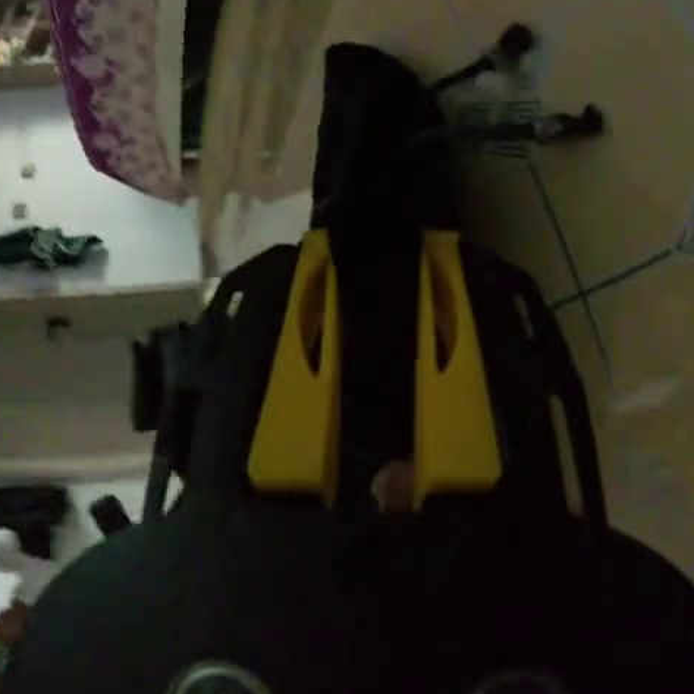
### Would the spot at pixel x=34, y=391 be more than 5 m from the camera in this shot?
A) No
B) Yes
A

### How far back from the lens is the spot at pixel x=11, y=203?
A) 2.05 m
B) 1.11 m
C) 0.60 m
A

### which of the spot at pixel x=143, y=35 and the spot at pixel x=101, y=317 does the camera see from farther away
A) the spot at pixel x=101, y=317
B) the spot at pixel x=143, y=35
A

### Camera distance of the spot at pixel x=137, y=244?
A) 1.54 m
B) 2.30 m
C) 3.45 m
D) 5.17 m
B

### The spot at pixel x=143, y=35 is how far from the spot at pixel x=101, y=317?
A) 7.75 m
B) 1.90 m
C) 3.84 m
B

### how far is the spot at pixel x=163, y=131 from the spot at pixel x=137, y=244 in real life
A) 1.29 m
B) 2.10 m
A

